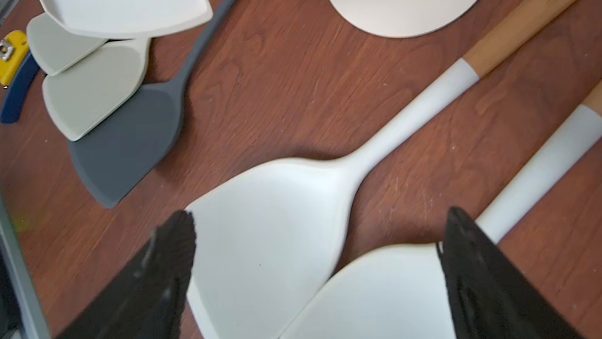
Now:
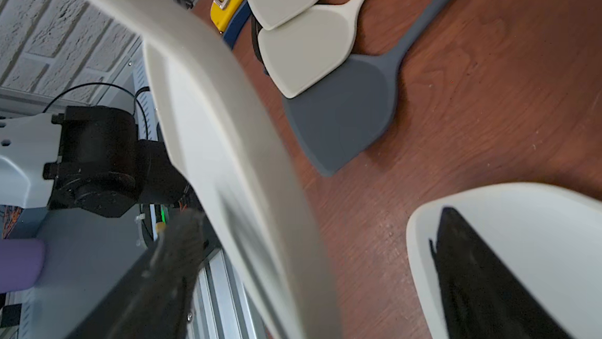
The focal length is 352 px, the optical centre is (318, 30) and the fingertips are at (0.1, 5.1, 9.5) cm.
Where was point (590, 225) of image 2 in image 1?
[310, 180]
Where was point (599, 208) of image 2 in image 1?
[315, 165]
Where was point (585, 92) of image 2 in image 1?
[310, 81]
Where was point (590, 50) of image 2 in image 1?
[312, 49]
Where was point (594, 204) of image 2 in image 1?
[312, 164]
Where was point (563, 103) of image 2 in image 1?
[298, 93]
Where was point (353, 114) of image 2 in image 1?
[140, 141]
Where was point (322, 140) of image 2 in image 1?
[107, 173]
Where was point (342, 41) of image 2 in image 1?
[133, 74]
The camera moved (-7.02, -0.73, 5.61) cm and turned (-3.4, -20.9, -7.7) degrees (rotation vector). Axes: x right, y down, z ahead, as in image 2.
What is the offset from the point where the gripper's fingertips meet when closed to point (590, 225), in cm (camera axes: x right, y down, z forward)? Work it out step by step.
Same point in image 1: (310, 180)
Lens distortion: small
Without the rotation = (310, 180) rotated by (3.4, 20.9, 7.7) degrees = (422, 169)
Disparity in x = 422 - 590 = -168 px
Pixels from centre = 422 - 318 = 104 px
Depth = (focal length * move right - pixels from centre * move ahead) / disparity = (352 * (-7.02) - 104 * 5.61) / (-168) = (-2471.04 - 583.44) / (-168) = -3054.48 / (-168) = 18.2 cm
Right of the camera ~ 14.1 cm
Down from the camera ~ 9.4 cm
From the fingertips = (right, down, depth) - fingertips = (14.1, 9.4, 18.2) - (0.1, 5.1, 9.5) = (14.0, 4.3, 8.7) cm
Would closing now pinch that exact spot? no
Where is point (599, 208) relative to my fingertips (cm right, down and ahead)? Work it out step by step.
Same point in image 1: (315, 165)
Lens distortion: small
Without the rotation = (315, 165) rotated by (3.4, 20.9, 7.7) degrees = (429, 155)
Disparity in x = 429 - 599 = -170 px
Pixels from centre = 429 - 318 = 111 px
Depth = (focal length * move right - pixels from centre * move ahead) / disparity = (352 * (-7.02) - 111 * 5.61) / (-170) = (-2471.04 - 622.71) / (-170) = -3093.75 / (-170) = 18.2 cm
Right of the camera ~ 14.6 cm
Down from the camera ~ 8.6 cm
From the fingertips = (right, down, depth) - fingertips = (14.6, 8.6, 18.2) - (0.1, 5.1, 9.5) = (14.5, 3.5, 8.7) cm
Would closing now pinch that exact spot? no
